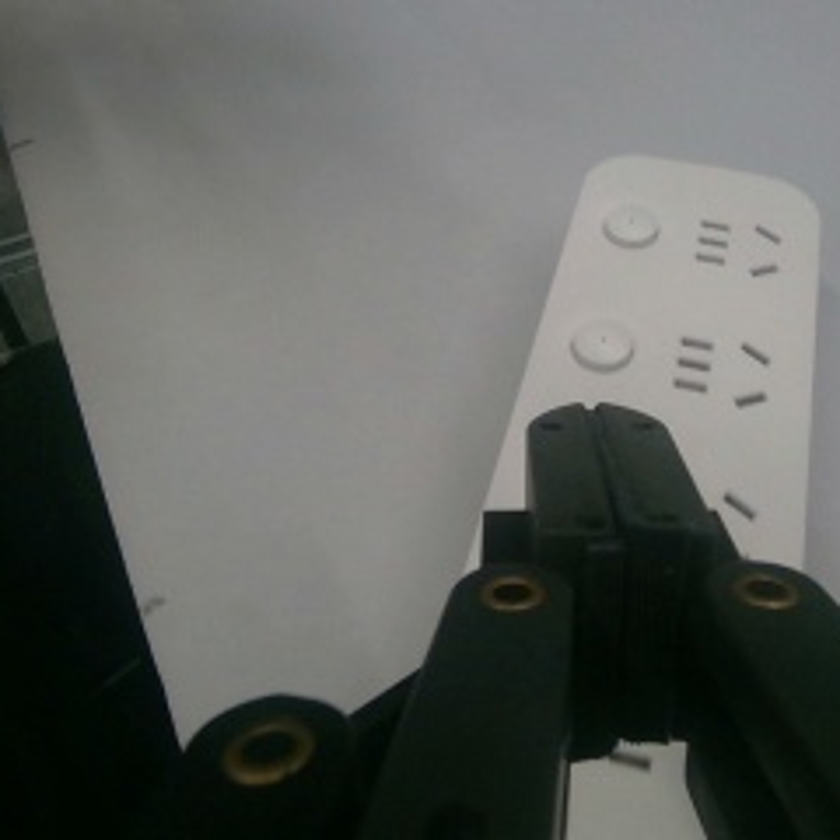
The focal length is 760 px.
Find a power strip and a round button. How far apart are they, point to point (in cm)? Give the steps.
Power strip: at (673, 341), depth ~ 18.7 cm
Round button: at (603, 344), depth ~ 18.3 cm
Offset in the image plane ~ 1.8 cm
Depth offset = 18.7 - 18.3 = 0.4 cm
Total distance = sqrt(offset in the image plane**2 + depth offset**2) = sqrt(1.8**2 + 0.4**2) = 1.8 cm
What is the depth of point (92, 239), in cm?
24.9
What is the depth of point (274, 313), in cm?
23.3
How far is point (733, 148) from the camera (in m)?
0.28
